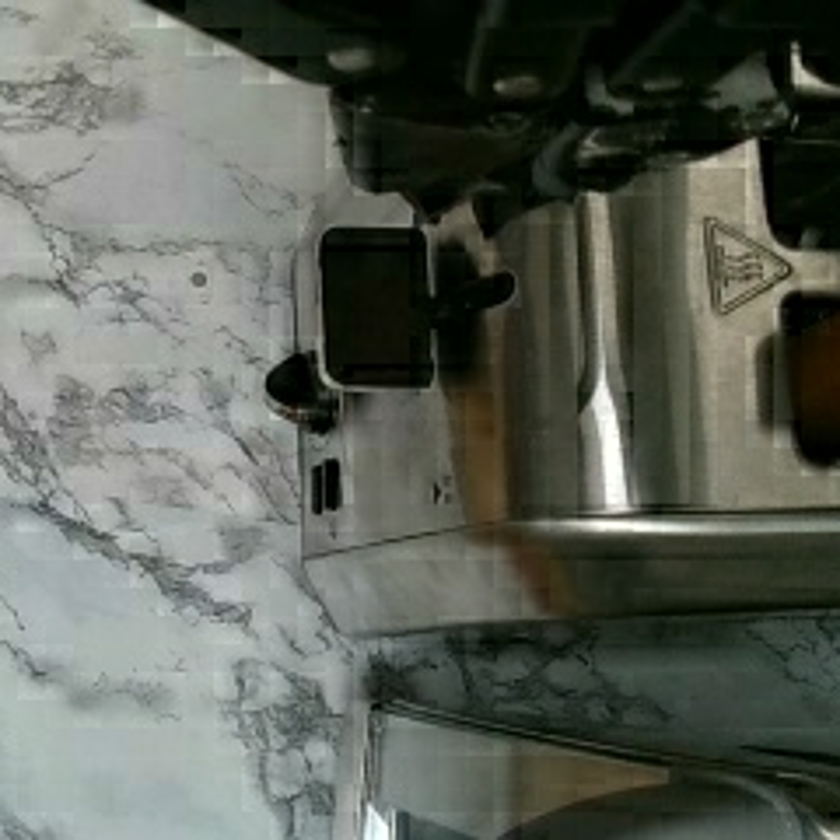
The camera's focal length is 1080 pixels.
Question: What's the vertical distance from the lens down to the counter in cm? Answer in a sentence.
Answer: It's 38.4 cm up.

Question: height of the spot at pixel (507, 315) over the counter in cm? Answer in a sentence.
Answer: Its height is 16.6 cm.

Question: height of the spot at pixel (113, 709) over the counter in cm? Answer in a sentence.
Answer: Its height is 0.0 cm.

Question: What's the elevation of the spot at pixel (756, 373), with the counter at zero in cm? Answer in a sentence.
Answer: It's 18.6 cm up.

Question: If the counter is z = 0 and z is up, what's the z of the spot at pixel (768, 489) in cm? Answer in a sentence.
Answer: It's 18.4 cm up.

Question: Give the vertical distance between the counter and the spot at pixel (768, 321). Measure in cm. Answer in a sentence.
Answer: Its height is 18.9 cm.

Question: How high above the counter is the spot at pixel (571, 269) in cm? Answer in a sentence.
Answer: Its height is 17.9 cm.

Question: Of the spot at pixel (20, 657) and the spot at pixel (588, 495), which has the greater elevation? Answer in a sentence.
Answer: It's the spot at pixel (588, 495).

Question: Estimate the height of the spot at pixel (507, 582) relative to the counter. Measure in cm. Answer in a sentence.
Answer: Its height is 15.3 cm.

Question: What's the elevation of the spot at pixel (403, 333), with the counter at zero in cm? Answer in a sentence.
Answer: It's 14.3 cm up.

